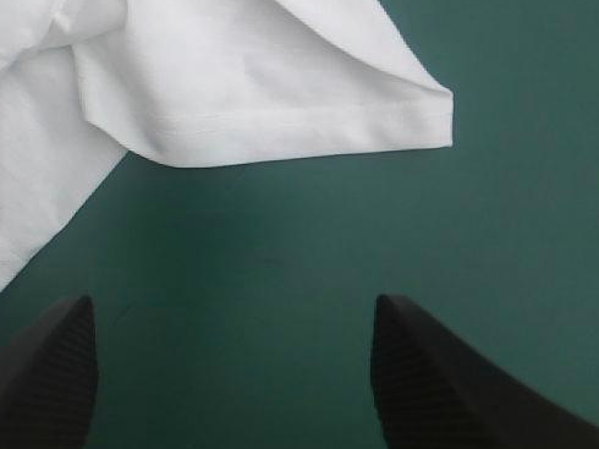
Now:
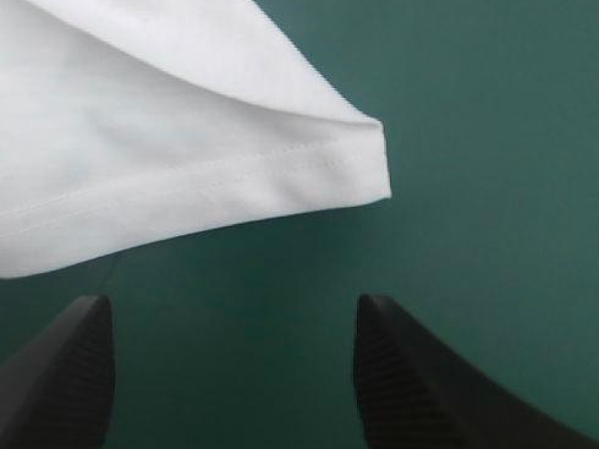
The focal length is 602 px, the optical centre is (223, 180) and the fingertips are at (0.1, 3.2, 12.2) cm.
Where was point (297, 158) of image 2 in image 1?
[389, 111]
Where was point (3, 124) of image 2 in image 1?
[196, 52]
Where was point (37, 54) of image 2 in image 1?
[218, 9]
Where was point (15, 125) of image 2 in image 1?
[204, 54]
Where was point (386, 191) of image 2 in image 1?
[449, 141]
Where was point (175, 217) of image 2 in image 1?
[294, 143]
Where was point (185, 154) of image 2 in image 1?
[307, 98]
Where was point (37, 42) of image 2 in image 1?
out of view
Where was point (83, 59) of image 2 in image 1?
[247, 19]
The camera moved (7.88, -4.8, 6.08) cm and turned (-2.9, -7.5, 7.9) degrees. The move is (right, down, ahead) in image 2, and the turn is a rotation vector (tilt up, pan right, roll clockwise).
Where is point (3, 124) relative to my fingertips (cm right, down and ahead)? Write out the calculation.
Same point in image 1: (196, 52)
Lens distortion: small
Without the rotation = (196, 52) rotated by (2.9, 7.5, -7.9) degrees = (255, 19)
Parallax in x = 255 − 3 = 252 px
Pixels from centre = 255 − 223 = 32 px
Depth = (focal length × move right − pixels from centre × move ahead) / parallax = (602 × 7.88 − 32 × 6.08) / 252 = (4743.76 − 194.56) / 252 = 4549.2 / 252 = 18.1 cm
Right of the camera = (x − centre x) × depth / focal length = (3 − 223) × 18.1 / 602 = -6.6 cm
Down from the camera = (y − centre y) × depth / focal length = (124 − 180) × 18.1 / 602 = -1.7 cm
Offset = (right, down, depth) − fingertips = (-6.6, -1.7, 18.1) − (0.1, 3.2, 12.2) = (-6.7, -4.9, 5.9) cm
Between the fingers? no
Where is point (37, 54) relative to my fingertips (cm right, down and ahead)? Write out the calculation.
Same point in image 1: (218, 9)
Lens distortion: small
Without the rotation = (218, 9) rotated by (2.9, 7.5, -7.9) degrees = (271, -28)
Parallax in x = 271 − 37 = 234 px
Pixels from centre = 271 − 223 = 48 px
Depth = (focal length × move right − pixels from centre × move ahead) / parallax = (602 × 7.88 − 48 × 6.08) / 234 = (4743.76 − 291.84) / 234 = 4451.92 / 234 = 19.0 cm
Right of the camera = (x − centre x) × depth / focal length = (37 − 223) × 19.0 / 602 = -5.9 cm
Down from the camera = (y − centre y) × depth / focal length = (54 − 180) × 19.0 / 602 = -4.0 cm
Offset = (right, down, depth) − fingertips = (-5.9, -4.0, 19.0) − (0.1, 3.2, 12.2) = (-6.0, -7.2, 6.8) cm
Between the fingers? no
